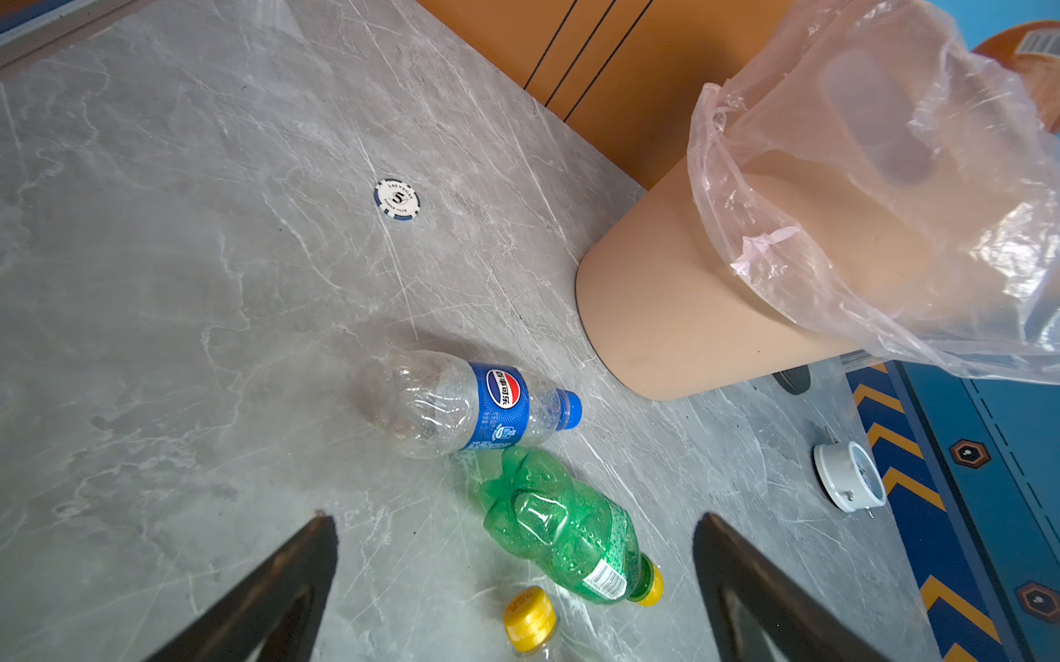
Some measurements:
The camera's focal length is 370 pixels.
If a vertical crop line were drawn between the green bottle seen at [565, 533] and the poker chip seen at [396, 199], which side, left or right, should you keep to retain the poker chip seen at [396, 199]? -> left
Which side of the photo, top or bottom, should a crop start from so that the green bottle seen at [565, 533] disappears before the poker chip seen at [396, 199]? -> bottom
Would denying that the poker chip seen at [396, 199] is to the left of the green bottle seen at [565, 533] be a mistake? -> yes
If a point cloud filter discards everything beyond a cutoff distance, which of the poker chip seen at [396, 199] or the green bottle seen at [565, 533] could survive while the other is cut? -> the green bottle
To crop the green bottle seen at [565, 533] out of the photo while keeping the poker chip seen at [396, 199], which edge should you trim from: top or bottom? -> bottom
